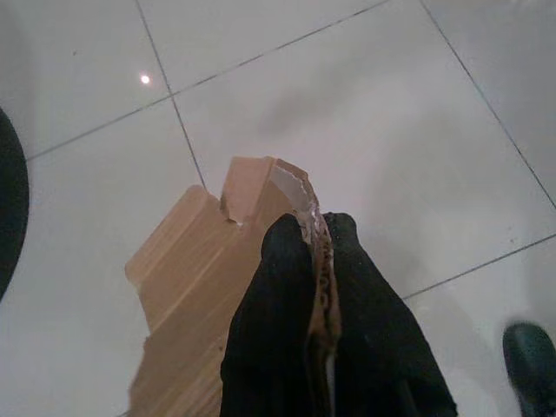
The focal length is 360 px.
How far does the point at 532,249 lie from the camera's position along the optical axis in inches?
23.32

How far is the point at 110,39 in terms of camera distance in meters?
0.82

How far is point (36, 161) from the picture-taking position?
2.575 feet

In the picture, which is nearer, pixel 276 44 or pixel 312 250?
pixel 312 250

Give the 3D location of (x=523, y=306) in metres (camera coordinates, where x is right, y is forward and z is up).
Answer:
(0.402, 0.576, -0.163)

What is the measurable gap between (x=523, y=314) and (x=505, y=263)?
3.30 inches

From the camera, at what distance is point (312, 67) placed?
710 millimetres

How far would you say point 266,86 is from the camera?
2.341 feet

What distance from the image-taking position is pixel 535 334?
21.48 inches

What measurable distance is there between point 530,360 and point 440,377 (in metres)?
0.62

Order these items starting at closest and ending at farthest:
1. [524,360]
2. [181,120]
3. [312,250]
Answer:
[312,250]
[524,360]
[181,120]

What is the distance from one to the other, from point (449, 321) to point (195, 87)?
2.158ft

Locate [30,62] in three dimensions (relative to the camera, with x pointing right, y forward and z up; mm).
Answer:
(-600, 849, 349)

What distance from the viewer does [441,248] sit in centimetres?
60.9

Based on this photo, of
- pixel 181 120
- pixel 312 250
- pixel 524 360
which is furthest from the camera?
pixel 181 120

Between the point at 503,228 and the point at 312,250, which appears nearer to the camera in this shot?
the point at 312,250

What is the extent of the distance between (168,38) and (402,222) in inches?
25.12

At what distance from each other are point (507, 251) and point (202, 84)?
65.7 centimetres

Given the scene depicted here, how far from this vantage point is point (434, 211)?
2.044 feet

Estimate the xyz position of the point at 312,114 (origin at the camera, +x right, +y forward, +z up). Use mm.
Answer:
(63, 686, 181)

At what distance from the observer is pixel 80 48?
32.72 inches

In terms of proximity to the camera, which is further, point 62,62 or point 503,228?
point 62,62
